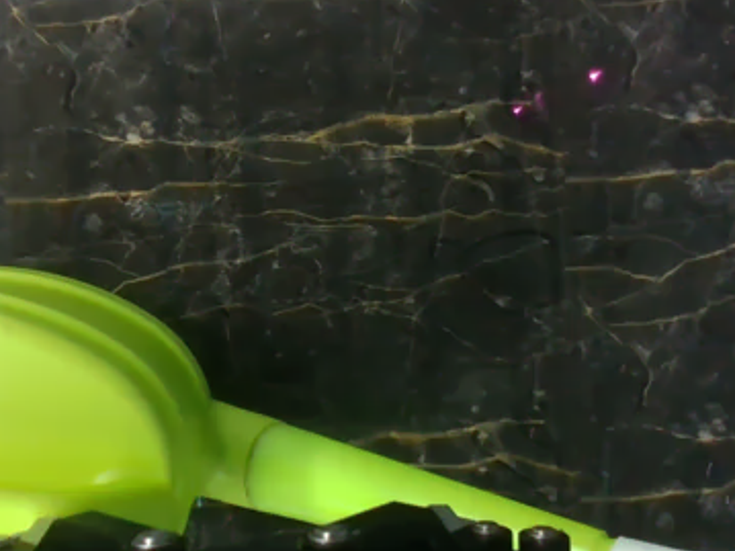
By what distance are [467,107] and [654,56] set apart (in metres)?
0.089

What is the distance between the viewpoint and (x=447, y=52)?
0.431 meters

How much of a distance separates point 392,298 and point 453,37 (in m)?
0.123

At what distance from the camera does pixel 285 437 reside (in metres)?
0.359

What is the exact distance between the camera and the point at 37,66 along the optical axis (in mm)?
407

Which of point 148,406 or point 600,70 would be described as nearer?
point 148,406

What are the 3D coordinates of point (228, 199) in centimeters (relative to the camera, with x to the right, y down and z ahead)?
(-6.4, -3.5, 41.9)

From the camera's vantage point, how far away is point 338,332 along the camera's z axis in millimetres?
426

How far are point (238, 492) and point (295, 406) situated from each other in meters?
0.073

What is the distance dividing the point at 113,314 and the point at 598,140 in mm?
235

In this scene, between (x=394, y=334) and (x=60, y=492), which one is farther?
(x=394, y=334)

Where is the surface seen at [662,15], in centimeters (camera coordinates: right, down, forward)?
(13.4, -12.0, 44.4)

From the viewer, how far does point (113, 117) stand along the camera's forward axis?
0.412 meters

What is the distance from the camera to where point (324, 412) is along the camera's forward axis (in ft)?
1.396

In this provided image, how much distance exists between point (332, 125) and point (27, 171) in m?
0.141

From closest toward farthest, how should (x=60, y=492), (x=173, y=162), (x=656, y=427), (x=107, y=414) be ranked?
(x=60, y=492)
(x=107, y=414)
(x=173, y=162)
(x=656, y=427)

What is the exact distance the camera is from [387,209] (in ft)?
1.403

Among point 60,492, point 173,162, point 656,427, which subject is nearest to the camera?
point 60,492

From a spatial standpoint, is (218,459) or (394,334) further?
(394,334)

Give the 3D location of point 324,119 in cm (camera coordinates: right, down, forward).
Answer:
(-2.0, -7.2, 42.4)

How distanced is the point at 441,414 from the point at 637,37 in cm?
19.5

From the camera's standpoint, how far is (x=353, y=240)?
0.426 meters

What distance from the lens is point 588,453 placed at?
0.441 meters
